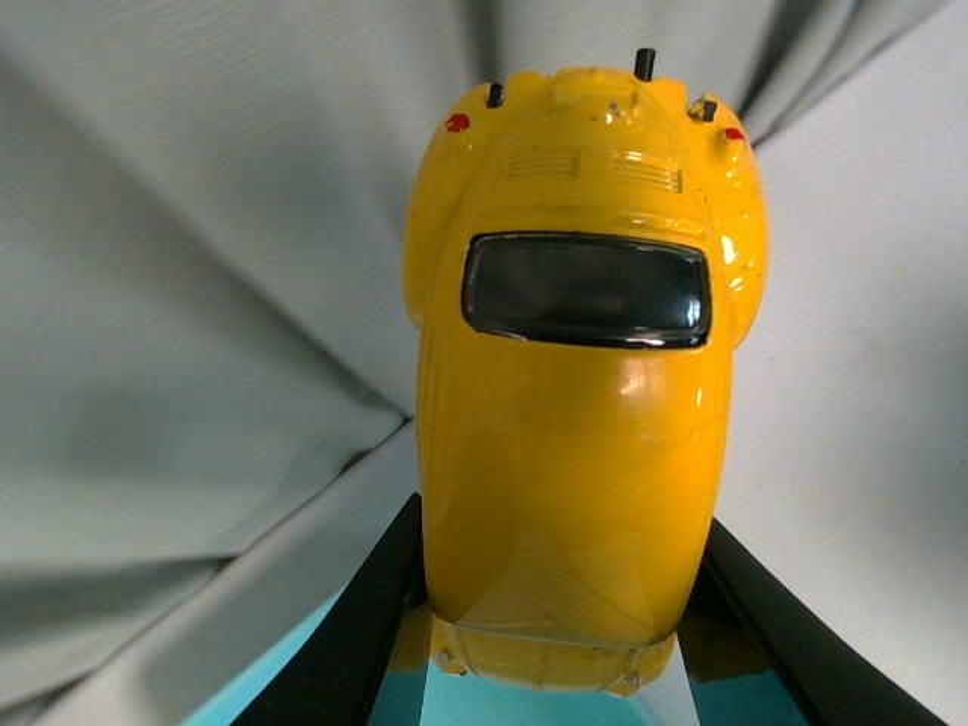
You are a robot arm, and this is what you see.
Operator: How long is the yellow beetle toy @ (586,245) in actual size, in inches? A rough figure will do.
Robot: close to 3 inches
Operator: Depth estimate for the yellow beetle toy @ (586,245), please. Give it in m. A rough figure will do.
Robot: About 0.07 metres from the camera.
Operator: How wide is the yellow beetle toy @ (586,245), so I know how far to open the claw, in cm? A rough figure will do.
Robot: Probably around 4 centimetres.
